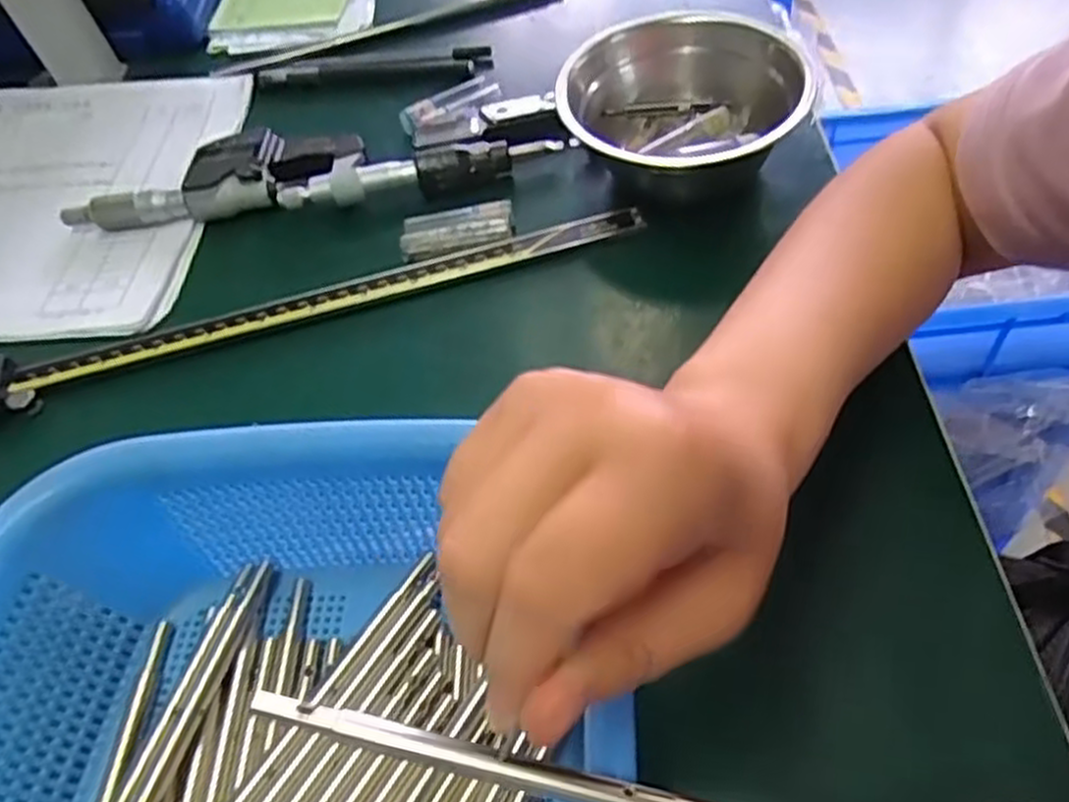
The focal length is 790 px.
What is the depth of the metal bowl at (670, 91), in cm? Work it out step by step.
Edge pixels: (557, 116), (812, 67)
True size ≈ 13.9 cm
Apparent size = sqrt((812 - 557)^2 + (116 - 67)^2) = 260 px
Depth = focal length * true size / apparent size = 790 * 13.9 / 260 = 42.2 cm
